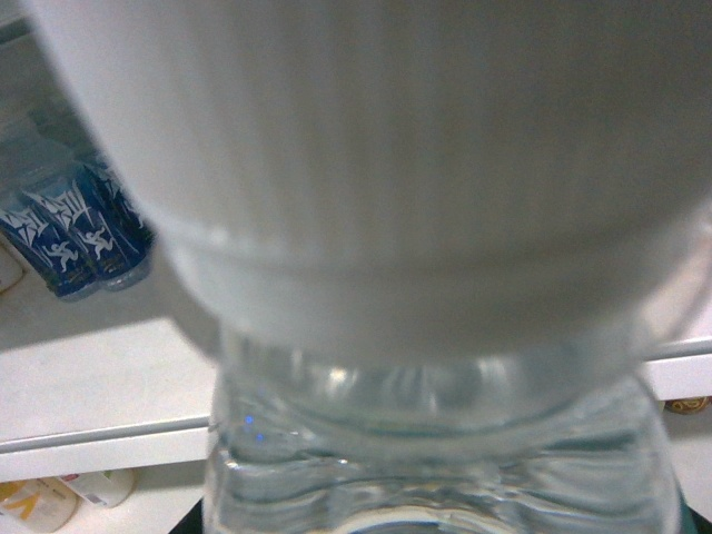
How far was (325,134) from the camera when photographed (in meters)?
0.187

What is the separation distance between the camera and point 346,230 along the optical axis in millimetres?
197

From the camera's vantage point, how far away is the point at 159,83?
0.609 feet

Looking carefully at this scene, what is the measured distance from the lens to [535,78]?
0.162m

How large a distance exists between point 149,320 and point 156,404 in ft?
0.446

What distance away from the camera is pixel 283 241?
207 millimetres

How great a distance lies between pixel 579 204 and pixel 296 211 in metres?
0.122

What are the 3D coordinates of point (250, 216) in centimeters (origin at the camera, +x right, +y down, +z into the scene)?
(-5.4, -2.9, 21.0)

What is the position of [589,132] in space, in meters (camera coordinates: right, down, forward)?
(0.090, -0.059, 0.177)

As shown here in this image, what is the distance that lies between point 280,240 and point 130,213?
431 mm

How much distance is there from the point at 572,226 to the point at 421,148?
72mm

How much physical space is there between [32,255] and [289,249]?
48.0 cm

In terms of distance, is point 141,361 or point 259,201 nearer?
point 259,201

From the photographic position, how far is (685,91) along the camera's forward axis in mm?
170

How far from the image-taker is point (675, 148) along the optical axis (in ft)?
0.604

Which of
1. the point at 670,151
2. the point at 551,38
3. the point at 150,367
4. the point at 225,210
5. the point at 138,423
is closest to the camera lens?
the point at 551,38

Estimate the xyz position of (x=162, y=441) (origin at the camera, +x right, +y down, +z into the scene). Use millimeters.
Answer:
(-157, 127, 344)

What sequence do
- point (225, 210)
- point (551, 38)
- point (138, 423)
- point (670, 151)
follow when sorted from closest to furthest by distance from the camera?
point (551, 38)
point (670, 151)
point (225, 210)
point (138, 423)

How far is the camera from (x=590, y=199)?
18.7 cm

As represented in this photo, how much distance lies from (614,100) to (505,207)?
2.23 inches

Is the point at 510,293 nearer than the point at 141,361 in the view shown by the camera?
Yes

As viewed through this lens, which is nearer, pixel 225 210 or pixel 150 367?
pixel 225 210

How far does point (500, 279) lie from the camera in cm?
19.8
